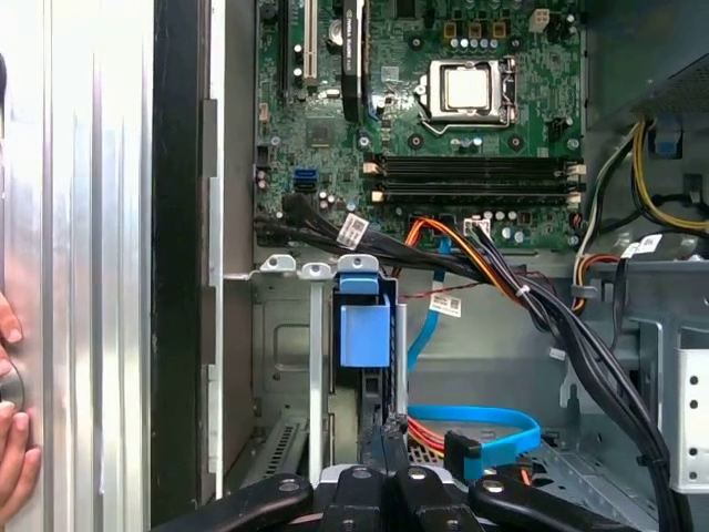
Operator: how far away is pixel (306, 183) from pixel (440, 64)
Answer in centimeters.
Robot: 13.3
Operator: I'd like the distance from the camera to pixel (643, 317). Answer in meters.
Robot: 0.258
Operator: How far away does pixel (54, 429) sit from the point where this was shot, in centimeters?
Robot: 34.7
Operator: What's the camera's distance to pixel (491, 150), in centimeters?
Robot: 32.7
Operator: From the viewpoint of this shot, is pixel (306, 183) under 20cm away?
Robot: Nope
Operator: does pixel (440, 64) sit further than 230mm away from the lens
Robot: Yep
